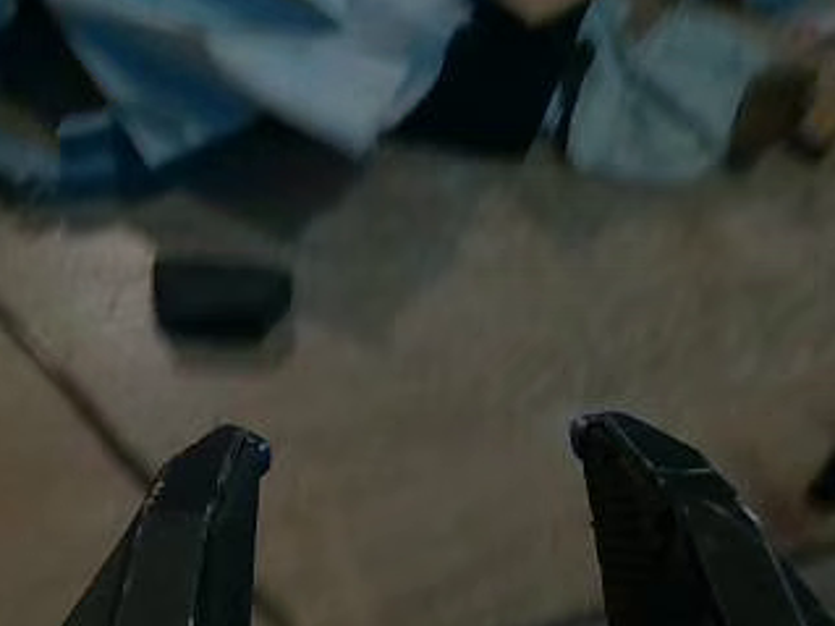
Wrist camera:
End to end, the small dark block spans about 34 millimetres.
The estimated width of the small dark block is 21 millimetres.
